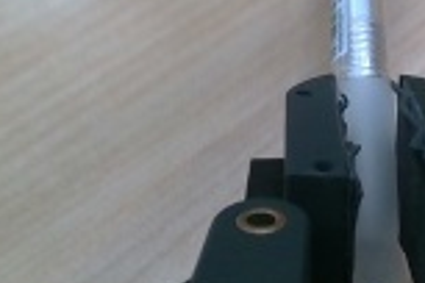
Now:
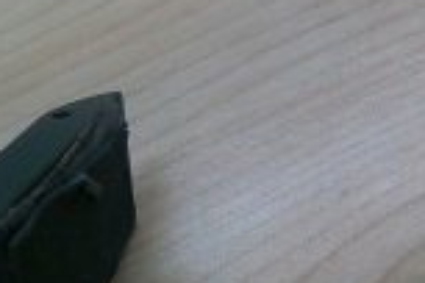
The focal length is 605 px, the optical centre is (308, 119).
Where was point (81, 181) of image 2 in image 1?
on the gripper
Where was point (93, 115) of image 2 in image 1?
on the gripper
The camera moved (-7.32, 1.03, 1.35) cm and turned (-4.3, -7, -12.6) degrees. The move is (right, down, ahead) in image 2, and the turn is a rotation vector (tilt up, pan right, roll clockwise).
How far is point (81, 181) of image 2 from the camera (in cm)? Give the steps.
In image 1: it moves with the camera, so can't triangulate
Depth by eye ≈ 7.1 cm
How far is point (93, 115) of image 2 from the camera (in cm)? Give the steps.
In image 1: it moves with the camera, so can't triangulate
Depth by eye ≈ 8.1 cm
